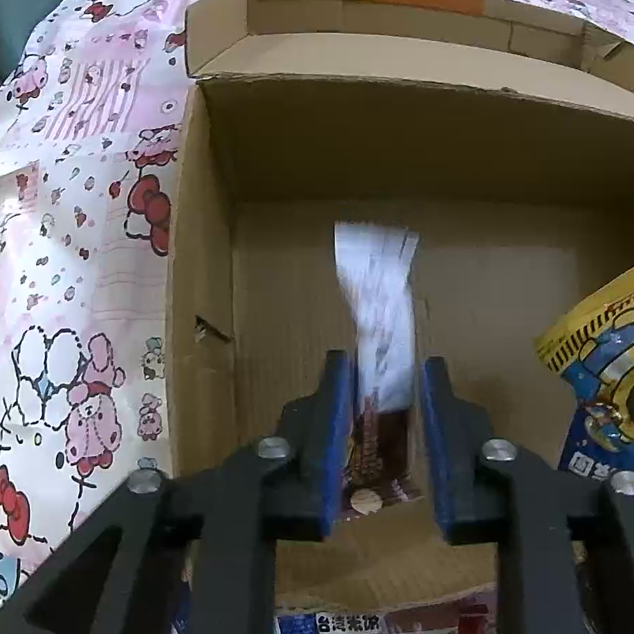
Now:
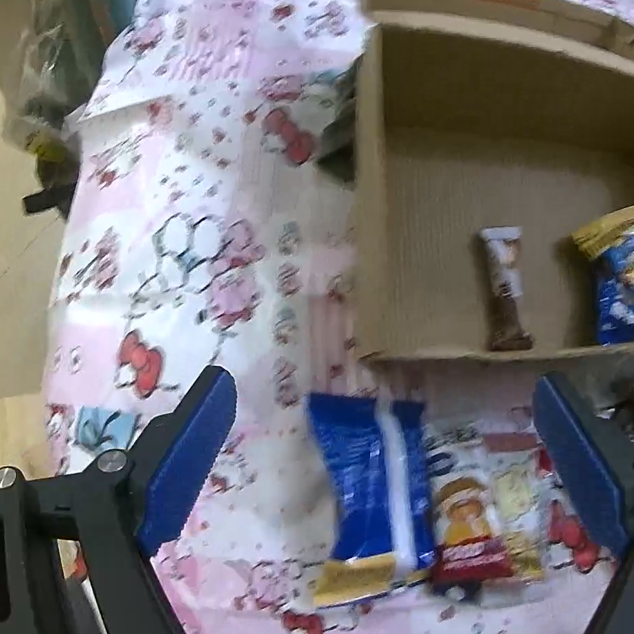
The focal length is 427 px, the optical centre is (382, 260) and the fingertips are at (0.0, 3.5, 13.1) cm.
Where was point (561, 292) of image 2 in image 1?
[510, 425]
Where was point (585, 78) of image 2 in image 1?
[542, 120]
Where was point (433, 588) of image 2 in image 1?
out of view
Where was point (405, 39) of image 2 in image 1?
[256, 94]
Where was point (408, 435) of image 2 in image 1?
[293, 619]
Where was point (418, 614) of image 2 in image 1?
out of view
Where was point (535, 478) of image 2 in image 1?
out of view
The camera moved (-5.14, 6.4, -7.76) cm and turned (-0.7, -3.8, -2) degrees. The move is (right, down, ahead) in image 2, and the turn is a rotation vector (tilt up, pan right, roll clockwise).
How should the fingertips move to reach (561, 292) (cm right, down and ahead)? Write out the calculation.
Same point in image 1: (510, 425)
Lens distortion: large, but it mostly cancels out here
With the camera's turn undone = (510, 425) rotated by (0.7, 3.8, 2) degrees = (535, 428)
Parallax in y = 428 - 292 = 136 px
Pixels from centre = 428 - 260 = 168 px
Depth = (focal length * move down - pixels from centre * move ahead) / parallax = (427 * 6.4 - 168 * (-7.76)) / 136 = (2732.8 - (-1303.68)) / 136 = 4036.48 / 136 = 29.7 cm
Right of the camera ≈ 13.2 cm
Down from the camera ≈ 2.4 cm
Offset = (right, down, depth) - fingertips = (13.2, 2.4, 29.7) - (0.0, 3.5, 13.1) = (13.2, -1.1, 16.6) cm
Between the fingers? no
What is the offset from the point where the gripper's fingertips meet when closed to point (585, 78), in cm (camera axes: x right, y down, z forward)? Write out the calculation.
Same point in image 1: (542, 120)
Lens distortion: too large to triangulate
Depth ≈ 25.0 cm
Right of the camera ≈ 13.9 cm
Down from the camera ≈ -12.5 cm
Offset = (right, down, depth) - fingertips = (13.9, -12.5, 25.0) - (0.0, 3.5, 13.1) = (13.9, -16.0, 11.9) cm
Between the fingers? no
